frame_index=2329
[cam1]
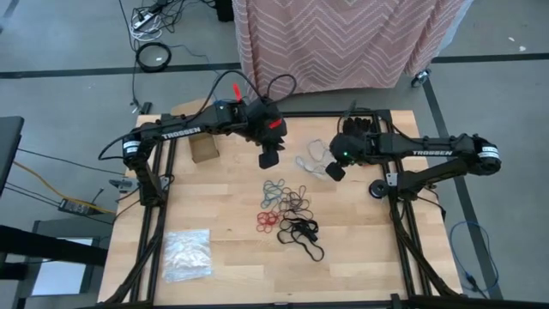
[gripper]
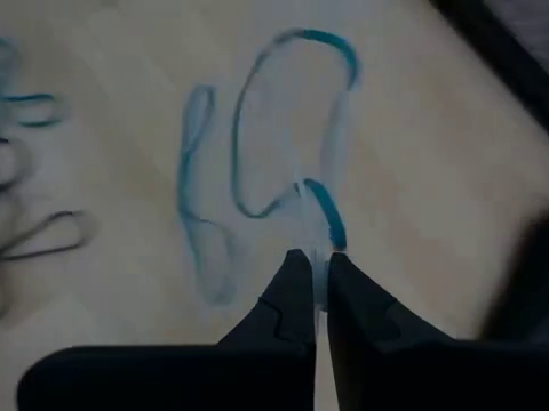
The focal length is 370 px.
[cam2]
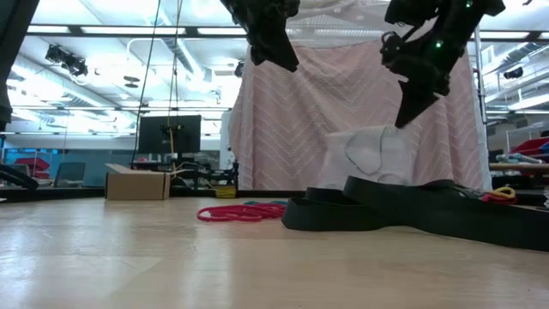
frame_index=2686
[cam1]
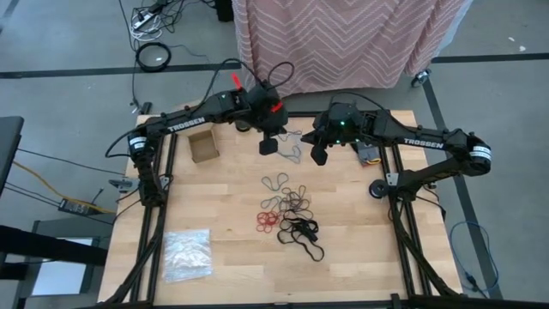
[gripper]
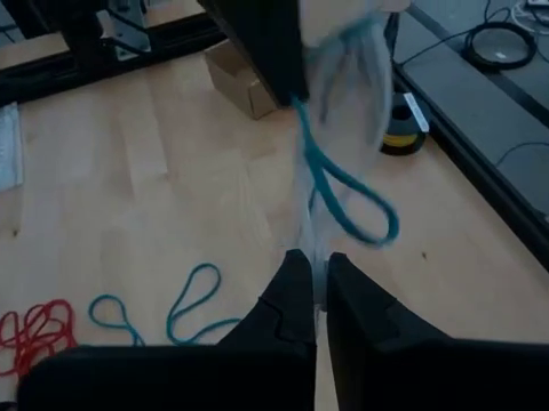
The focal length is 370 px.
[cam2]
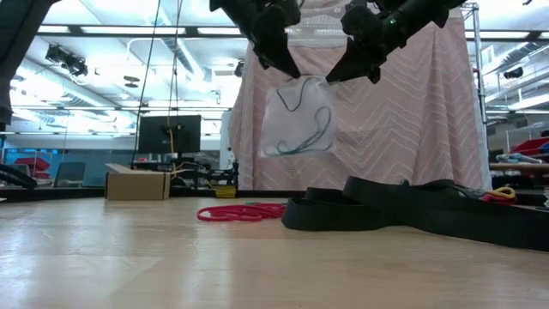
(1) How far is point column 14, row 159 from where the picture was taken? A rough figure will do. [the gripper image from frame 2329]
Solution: Point column 14, row 159 sits about 0.24 meters away.
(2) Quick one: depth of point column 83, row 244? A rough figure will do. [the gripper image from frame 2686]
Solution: Estimated at 0.39 meters.
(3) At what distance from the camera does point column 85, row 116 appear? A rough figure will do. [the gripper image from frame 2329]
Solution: Close to 0.25 meters.
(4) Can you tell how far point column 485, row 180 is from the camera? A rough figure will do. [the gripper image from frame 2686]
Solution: The camera is 0.37 meters from point column 485, row 180.
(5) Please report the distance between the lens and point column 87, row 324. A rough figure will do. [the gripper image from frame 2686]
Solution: That's 0.34 meters.
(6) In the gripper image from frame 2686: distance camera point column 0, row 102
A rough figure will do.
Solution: 0.53 meters.
